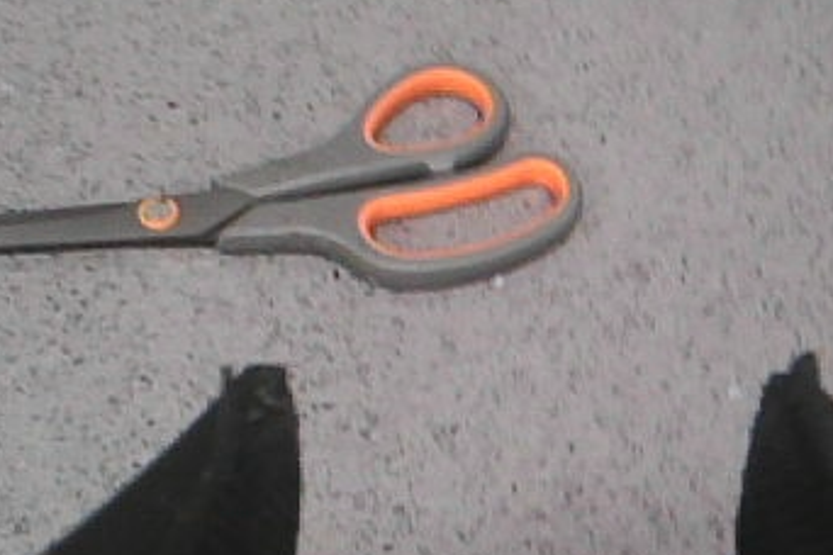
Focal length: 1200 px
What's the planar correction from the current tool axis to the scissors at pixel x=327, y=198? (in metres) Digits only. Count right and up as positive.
(-0.056, -0.072)
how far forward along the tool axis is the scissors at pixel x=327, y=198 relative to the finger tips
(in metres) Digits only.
0.218
